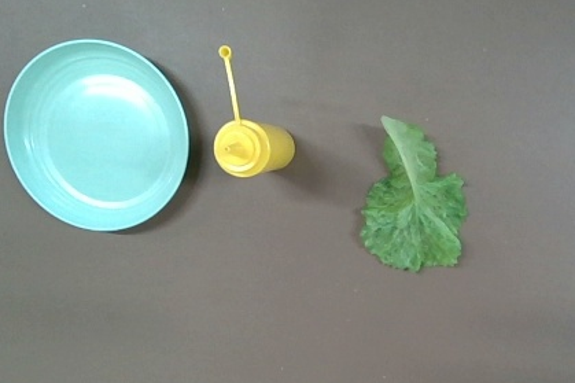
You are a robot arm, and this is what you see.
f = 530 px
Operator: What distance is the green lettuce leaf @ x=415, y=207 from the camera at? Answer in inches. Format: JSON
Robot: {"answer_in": 22.3}
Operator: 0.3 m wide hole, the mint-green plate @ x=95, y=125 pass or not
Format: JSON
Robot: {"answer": true}
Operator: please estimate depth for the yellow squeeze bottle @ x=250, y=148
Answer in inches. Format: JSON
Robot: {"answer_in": 17.0}
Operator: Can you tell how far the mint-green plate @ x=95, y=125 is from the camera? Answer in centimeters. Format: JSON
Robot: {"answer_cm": 57.6}
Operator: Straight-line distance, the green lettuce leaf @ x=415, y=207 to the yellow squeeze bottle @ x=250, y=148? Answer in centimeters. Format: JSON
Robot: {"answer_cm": 20.2}
